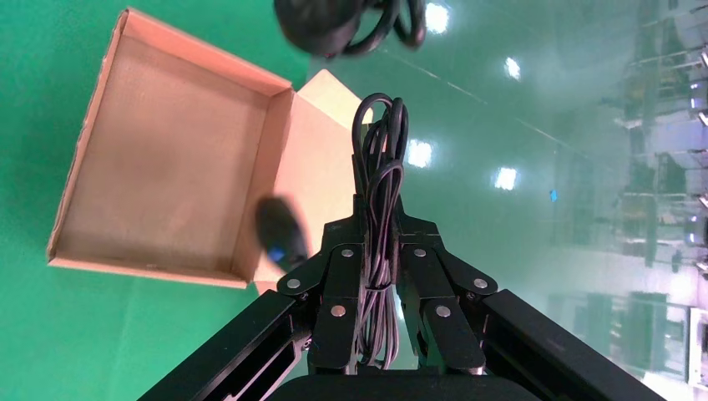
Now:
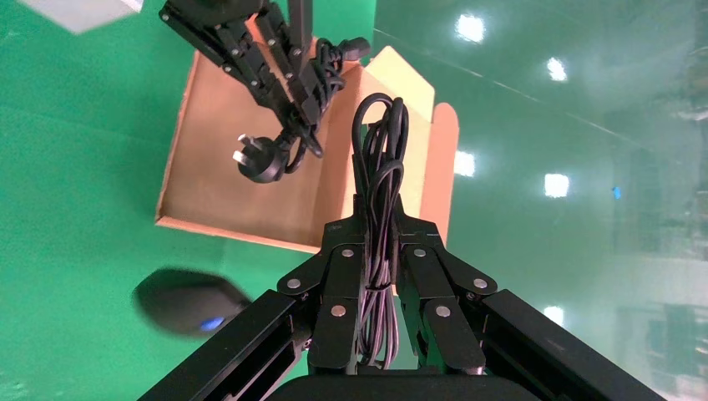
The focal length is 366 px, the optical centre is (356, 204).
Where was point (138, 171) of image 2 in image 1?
[31, 201]
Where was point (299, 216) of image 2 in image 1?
[220, 241]
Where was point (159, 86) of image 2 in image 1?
[58, 105]
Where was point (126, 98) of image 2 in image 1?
[16, 118]
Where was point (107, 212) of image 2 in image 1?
out of view
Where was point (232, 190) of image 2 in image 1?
[146, 218]
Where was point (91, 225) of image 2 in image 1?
out of view
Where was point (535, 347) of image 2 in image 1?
on the gripper
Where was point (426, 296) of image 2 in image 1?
on the gripper
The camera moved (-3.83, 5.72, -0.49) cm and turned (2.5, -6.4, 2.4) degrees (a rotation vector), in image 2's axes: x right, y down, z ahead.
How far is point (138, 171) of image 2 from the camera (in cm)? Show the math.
In image 1: (31, 201)
Lens distortion: small
Corrected for the turn = (31, 201) rotated by (-2.5, 6.4, -2.4) degrees = (98, 228)
Parallax in y = 228 − 171 = 57 px
Pixels from centre = 228 − 204 = 24 px
Depth = (focal length × move down − pixels from centre × move ahead) ÷ parallax = (366 × 5.72 − 24 × (-0.49)) ÷ 57 = (2093.52 − (-11.76)) ÷ 57 = 2105.28 ÷ 57 = 36.9 cm
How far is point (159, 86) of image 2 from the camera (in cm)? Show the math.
In image 1: (58, 105)
Lens distortion: small
Corrected for the turn = (58, 105) rotated by (-2.5, 6.4, -2.4) degrees = (120, 140)
Parallax in y = 140 − 86 = 54 px
Pixels from centre = 140 − 204 = -64 px
Depth = (focal length × move down − pixels from centre × move ahead) ÷ parallax = (366 × 5.72 − (-64) × (-0.49)) ÷ 54 = (2093.52 − 31.36) ÷ 54 = 2062.16 ÷ 54 = 38.2 cm
